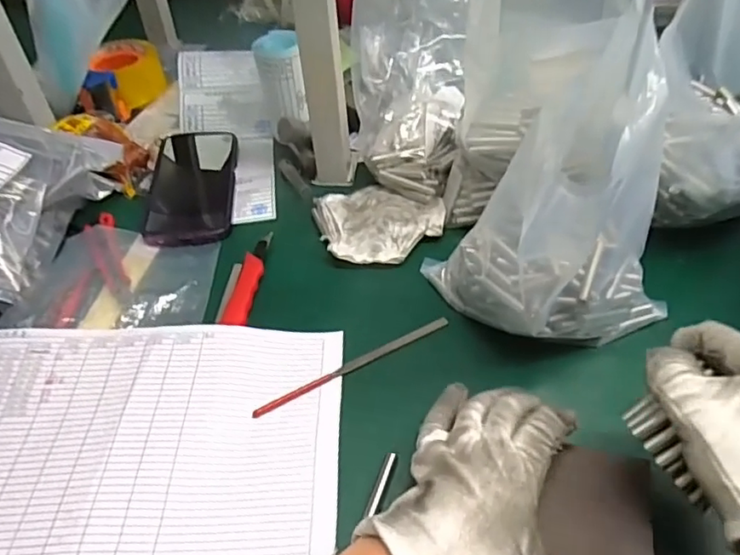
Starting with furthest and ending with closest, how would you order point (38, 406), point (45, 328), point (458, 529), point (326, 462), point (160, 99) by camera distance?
1. point (160, 99)
2. point (45, 328)
3. point (38, 406)
4. point (326, 462)
5. point (458, 529)

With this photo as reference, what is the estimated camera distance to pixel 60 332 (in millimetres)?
452

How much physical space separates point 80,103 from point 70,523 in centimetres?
50.7

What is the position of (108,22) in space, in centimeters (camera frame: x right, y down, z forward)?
(-28.0, -27.4, 63.4)

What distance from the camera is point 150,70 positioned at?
754mm

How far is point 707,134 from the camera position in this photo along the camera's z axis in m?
0.41

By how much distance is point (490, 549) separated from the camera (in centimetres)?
27.8

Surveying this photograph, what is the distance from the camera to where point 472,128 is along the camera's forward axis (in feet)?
1.57

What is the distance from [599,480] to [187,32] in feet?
3.48

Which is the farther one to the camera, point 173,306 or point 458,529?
point 173,306

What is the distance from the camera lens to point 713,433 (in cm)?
24.8

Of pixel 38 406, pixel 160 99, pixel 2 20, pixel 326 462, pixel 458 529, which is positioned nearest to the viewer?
pixel 458 529

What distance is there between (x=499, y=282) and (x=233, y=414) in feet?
0.66

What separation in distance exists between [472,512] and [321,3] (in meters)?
0.39

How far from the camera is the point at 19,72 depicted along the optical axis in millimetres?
565

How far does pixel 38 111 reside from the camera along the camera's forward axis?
1.952ft

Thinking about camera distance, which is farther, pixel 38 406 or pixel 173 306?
pixel 173 306

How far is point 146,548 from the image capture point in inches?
13.39

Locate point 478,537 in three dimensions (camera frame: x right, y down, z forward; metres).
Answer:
(0.053, 0.125, 0.281)

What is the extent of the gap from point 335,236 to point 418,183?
9.7cm

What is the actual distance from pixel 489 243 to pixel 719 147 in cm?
18.3

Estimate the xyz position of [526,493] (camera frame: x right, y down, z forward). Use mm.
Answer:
(80, 111, 298)

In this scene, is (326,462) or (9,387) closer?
(326,462)
